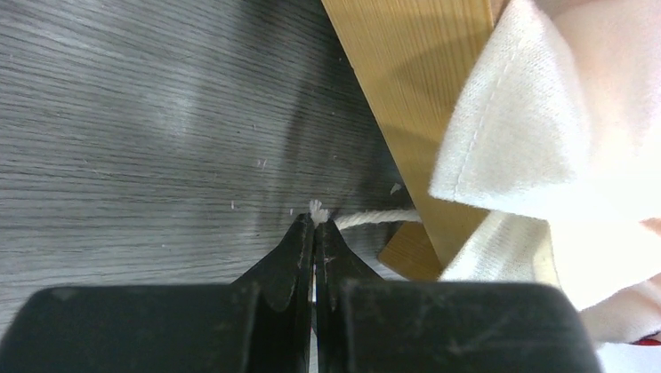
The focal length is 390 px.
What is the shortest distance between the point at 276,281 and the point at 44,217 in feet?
0.296

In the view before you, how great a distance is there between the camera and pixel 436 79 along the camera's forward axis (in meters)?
0.102

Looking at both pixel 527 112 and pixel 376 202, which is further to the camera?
pixel 376 202

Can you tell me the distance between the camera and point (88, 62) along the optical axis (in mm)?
116

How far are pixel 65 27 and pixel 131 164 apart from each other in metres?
0.047

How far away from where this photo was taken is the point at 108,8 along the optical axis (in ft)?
0.379

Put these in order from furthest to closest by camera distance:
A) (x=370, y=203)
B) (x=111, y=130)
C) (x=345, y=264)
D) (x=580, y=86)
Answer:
1. (x=370, y=203)
2. (x=111, y=130)
3. (x=345, y=264)
4. (x=580, y=86)

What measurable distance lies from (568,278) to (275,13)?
137 millimetres

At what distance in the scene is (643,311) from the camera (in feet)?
0.432

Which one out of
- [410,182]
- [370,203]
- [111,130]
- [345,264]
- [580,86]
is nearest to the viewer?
[580,86]

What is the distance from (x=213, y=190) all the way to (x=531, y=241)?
118 millimetres

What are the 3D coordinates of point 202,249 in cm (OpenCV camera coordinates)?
(-5.6, 2.8, 16.7)

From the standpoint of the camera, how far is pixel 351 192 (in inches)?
8.73

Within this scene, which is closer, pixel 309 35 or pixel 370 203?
pixel 309 35

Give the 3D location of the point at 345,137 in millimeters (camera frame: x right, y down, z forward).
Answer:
(8, -26, 204)

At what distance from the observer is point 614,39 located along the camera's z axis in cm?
7.4

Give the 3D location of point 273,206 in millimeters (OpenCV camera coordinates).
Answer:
(-28, 10, 186)

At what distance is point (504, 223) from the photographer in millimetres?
109

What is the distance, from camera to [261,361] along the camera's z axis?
0.044m

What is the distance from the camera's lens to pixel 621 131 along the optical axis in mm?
69

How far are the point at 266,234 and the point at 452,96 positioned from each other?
0.382 ft

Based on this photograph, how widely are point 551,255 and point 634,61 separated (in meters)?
0.053

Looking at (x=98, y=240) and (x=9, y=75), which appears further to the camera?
(x=98, y=240)
